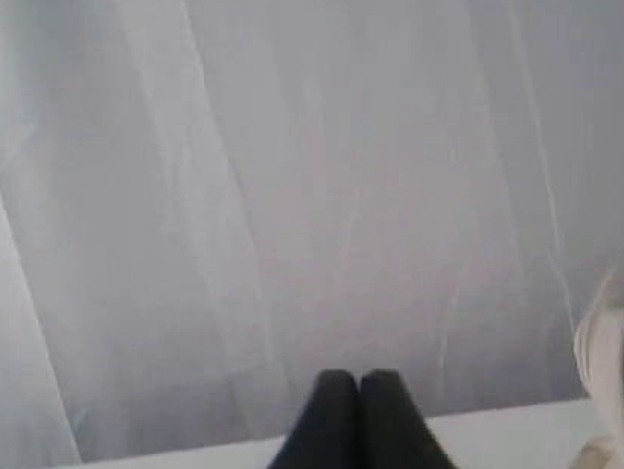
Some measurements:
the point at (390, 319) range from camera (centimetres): 76.4
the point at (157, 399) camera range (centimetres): 82.6
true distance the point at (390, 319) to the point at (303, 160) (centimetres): 18.5
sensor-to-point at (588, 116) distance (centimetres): 68.9
